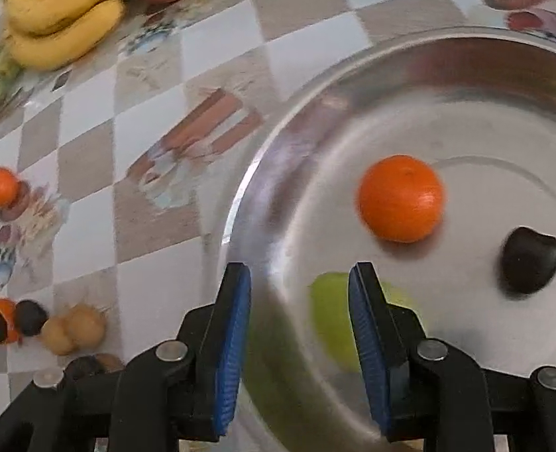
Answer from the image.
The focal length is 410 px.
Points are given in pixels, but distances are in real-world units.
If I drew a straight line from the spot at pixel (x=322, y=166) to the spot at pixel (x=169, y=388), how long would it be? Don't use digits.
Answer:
sixteen centimetres
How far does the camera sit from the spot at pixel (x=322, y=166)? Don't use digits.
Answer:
twenty-one centimetres
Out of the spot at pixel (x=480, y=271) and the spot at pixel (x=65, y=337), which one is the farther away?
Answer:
the spot at pixel (x=65, y=337)
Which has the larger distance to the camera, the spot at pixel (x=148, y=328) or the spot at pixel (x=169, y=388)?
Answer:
the spot at pixel (x=148, y=328)
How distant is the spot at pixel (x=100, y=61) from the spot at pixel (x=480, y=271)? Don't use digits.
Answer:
thirty-six centimetres
